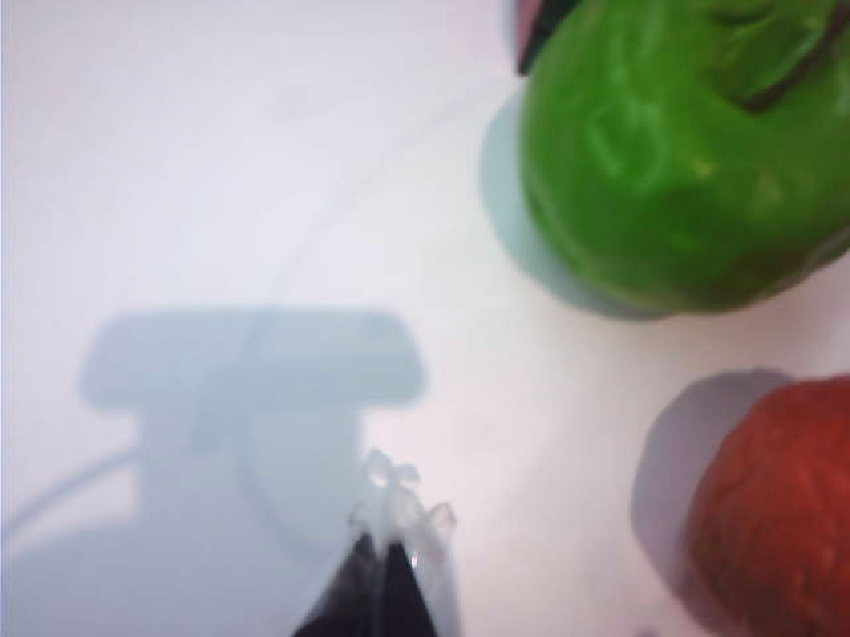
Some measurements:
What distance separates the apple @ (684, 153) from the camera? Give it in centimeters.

10.6

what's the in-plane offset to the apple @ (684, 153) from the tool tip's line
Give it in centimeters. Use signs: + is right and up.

[+5.2, +5.3]

